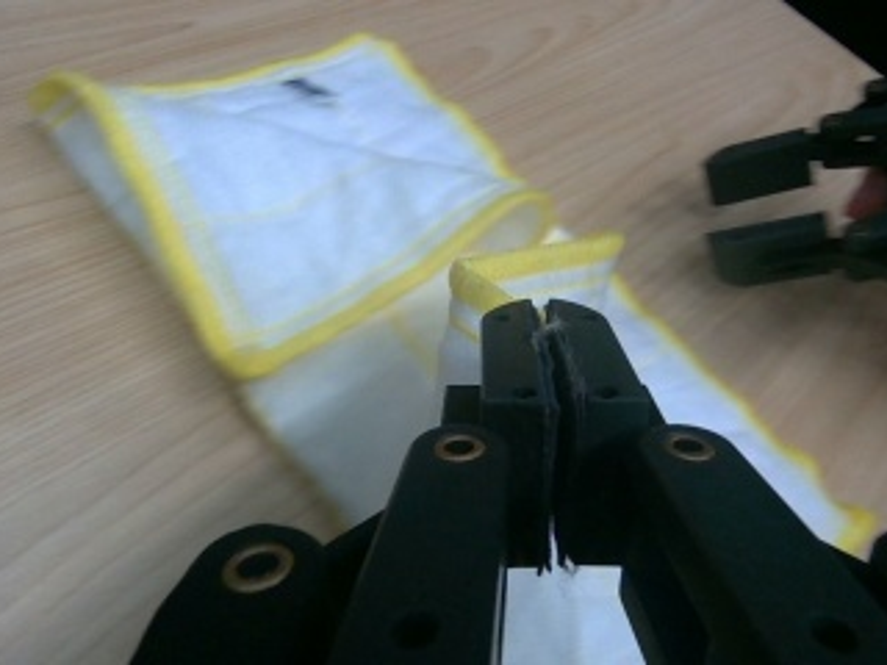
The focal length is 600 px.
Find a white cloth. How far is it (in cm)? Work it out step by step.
Location: (297, 220)
Endpoints: (291, 454), (552, 222)
Span in the image = sqrt((552 - 291)^2 + (454 - 222)^2) = 349 px
Physical span ≈ 11.2 cm
Distance from the camera = focal length * physical span / span in the image = 600 * 11.2 / 349 = 19.3 cm
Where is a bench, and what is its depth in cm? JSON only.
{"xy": [62, 458], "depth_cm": 15.0}
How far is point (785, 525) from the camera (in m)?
0.060
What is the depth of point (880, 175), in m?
0.233
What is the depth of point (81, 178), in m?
0.192
